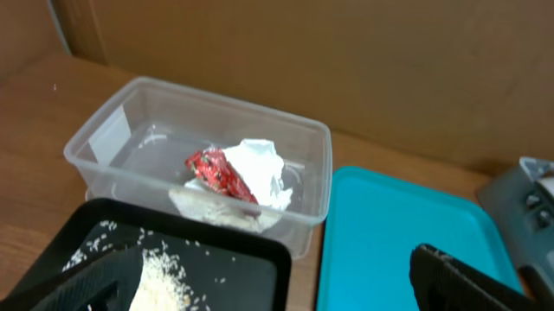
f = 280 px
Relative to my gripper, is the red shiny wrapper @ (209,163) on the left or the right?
Left.
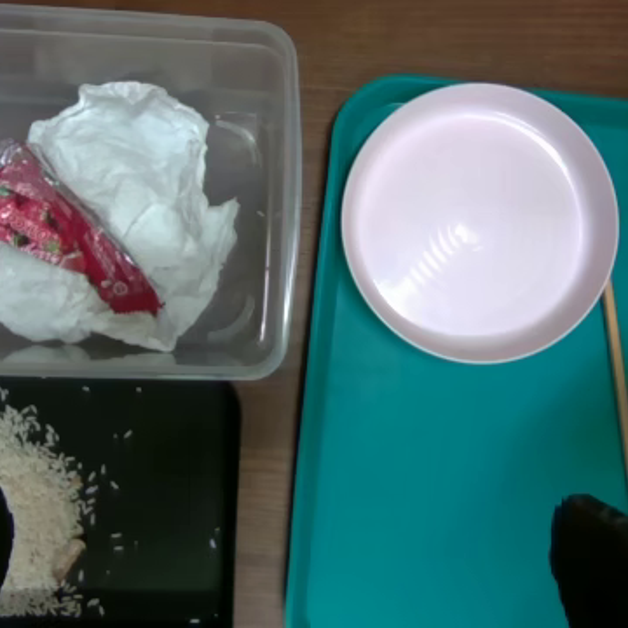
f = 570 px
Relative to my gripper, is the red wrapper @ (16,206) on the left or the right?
Left.
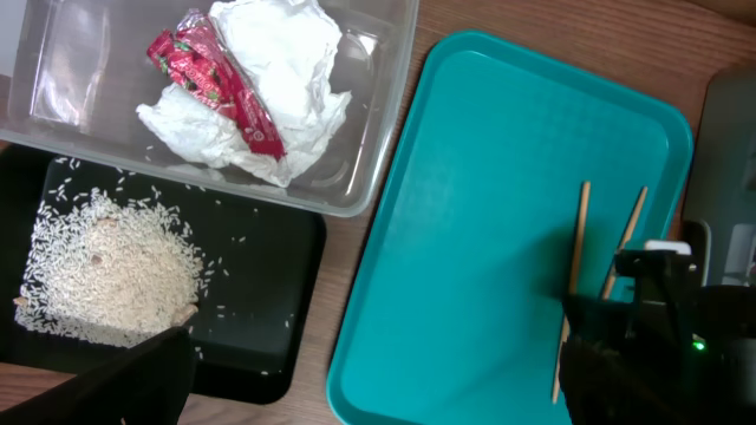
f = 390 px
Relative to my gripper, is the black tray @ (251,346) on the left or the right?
Left.
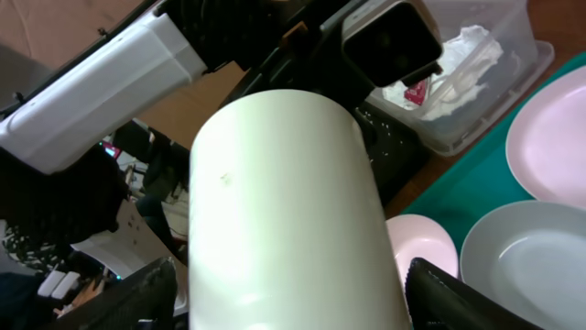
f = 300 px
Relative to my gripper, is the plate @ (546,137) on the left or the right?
Right.
